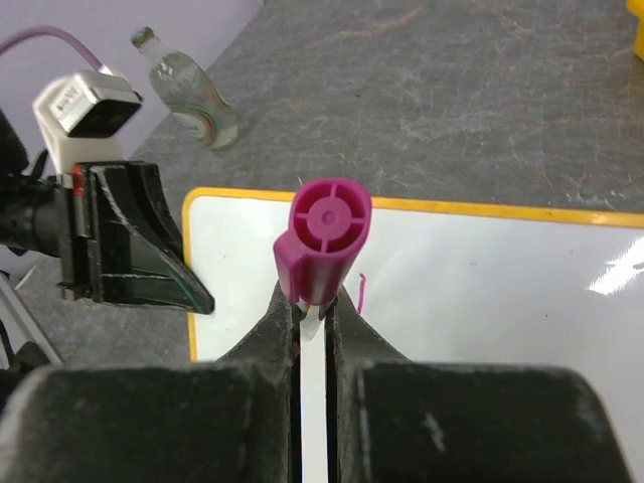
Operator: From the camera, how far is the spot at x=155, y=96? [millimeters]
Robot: It's roughly 695 millimeters from the lens.
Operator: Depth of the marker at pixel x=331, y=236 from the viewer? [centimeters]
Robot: I'd estimate 6.0 centimeters.
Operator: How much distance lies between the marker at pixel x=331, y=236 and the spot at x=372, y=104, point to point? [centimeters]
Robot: 46.0 centimeters
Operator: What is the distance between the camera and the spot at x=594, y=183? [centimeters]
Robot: About 32.7 centimeters.
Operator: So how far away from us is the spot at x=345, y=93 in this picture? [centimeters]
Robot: Its depth is about 51.5 centimeters.
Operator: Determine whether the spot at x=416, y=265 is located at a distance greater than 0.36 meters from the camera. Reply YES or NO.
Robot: NO
